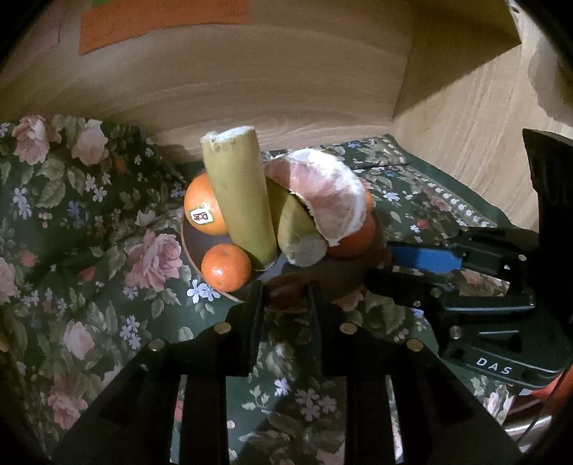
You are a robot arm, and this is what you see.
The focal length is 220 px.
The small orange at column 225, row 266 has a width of 3.1 cm.
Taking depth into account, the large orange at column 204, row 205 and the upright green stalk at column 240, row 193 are 5.6 cm apart.
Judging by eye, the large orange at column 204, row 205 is 15.5 cm from the camera.
